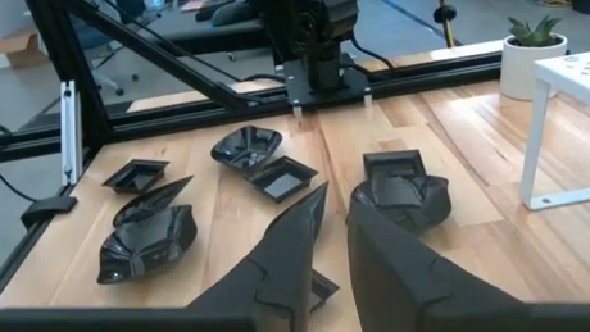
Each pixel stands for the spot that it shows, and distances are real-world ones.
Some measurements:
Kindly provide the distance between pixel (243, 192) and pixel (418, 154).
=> Estimated: 200 millimeters.
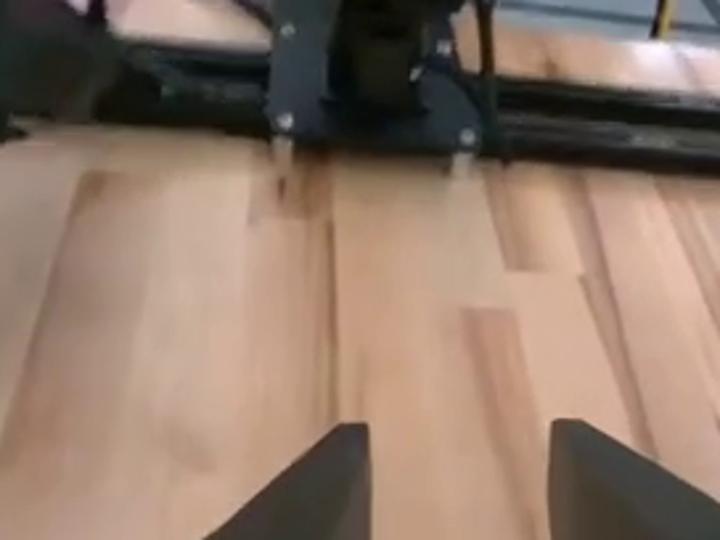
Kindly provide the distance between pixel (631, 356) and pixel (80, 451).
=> Estimated: 265 millimeters.
